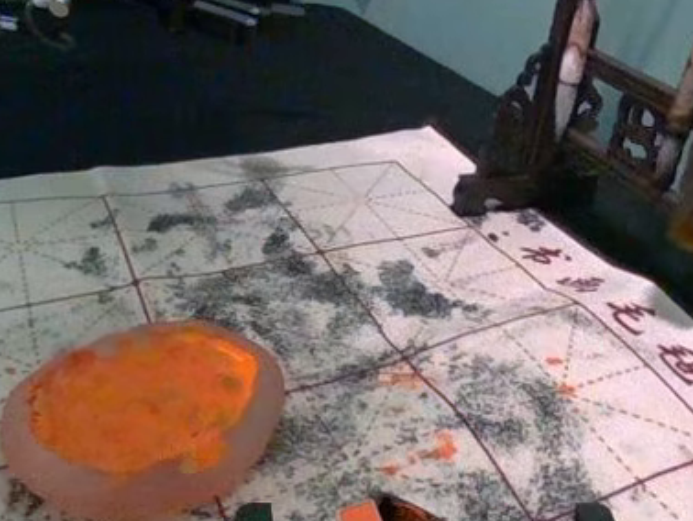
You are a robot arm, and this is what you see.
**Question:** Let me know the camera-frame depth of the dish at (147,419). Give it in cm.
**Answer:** 26.6 centimeters

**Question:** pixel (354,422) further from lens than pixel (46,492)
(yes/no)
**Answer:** yes

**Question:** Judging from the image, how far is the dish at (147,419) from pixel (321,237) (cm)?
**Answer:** 17.6 centimeters

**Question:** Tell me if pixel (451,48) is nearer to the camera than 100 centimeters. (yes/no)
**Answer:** yes

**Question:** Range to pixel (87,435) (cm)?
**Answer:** 25.5 centimeters

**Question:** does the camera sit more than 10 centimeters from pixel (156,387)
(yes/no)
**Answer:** yes

